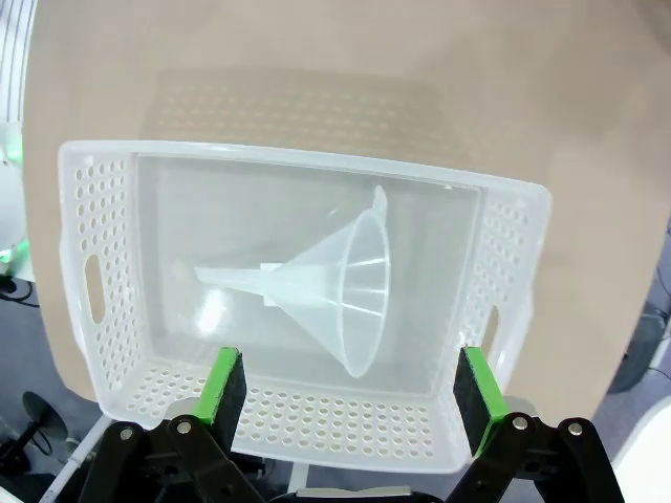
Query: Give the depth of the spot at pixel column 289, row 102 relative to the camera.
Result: Looks like 24.0 cm.
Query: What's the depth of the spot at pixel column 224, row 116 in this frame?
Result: 24.4 cm, roughly.
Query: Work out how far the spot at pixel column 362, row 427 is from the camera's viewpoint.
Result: Around 28.1 cm.
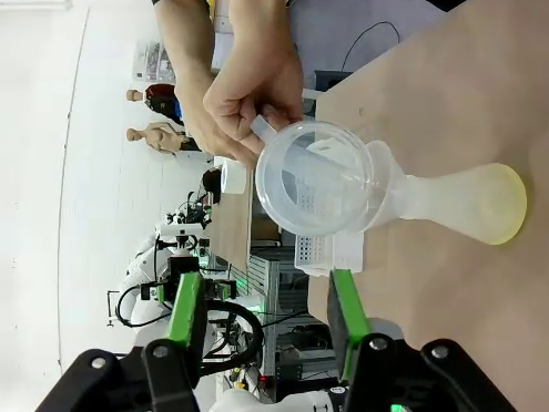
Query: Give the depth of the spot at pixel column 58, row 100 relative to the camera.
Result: Looks like 437.2 cm.
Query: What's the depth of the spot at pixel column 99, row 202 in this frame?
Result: 461.3 cm, roughly.
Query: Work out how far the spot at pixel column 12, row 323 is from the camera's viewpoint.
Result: Around 416.6 cm.
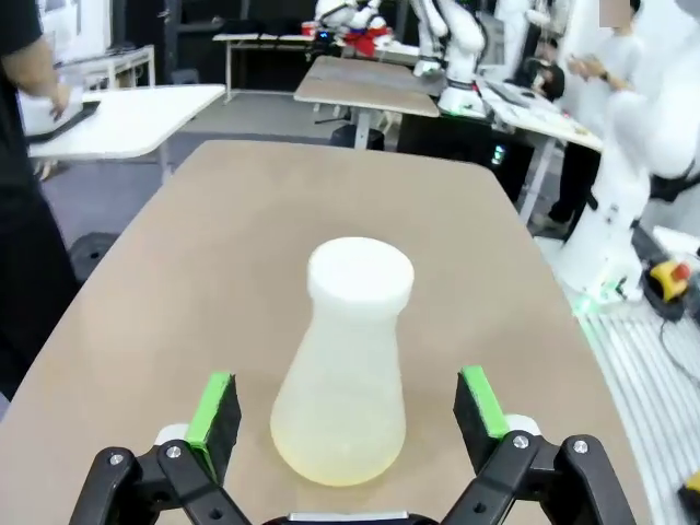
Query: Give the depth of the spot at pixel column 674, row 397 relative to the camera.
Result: Looks like 48.4 cm.
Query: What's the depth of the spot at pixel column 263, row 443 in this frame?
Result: 28.1 cm, roughly.
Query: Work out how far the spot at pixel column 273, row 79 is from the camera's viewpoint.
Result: Around 396.9 cm.
